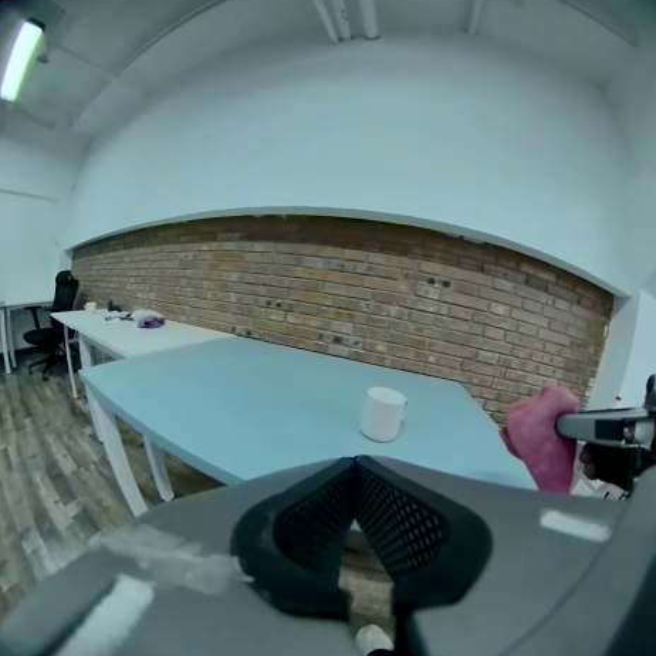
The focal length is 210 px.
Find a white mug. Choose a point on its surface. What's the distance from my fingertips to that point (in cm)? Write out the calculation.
Where the fingertips would meet: pixel (358, 447), depth ≈ 11.0 cm
White mug: pixel (382, 413), depth ≈ 38.2 cm
Forward = object depth − fingertip depth = 38.2 − 11.0 = 27.2 cm
Right of the fingertips ≈ 6.4 cm
Down from the fingertips ≈ 6.7 cm
Total distance = √(forward² + right² + down²) = √(27.2² + 6.4² + 6.7²) = 28.7 cm
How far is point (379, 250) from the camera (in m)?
0.860
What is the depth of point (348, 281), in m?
0.912
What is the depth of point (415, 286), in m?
0.858
